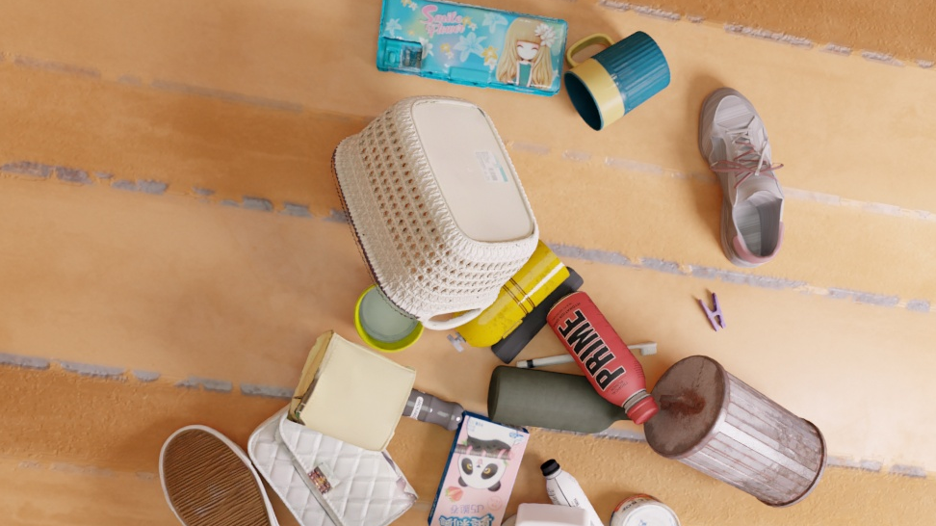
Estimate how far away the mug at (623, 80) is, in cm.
108.9
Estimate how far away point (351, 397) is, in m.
0.98
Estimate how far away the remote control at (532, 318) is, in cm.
112.5
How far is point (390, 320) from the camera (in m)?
1.01
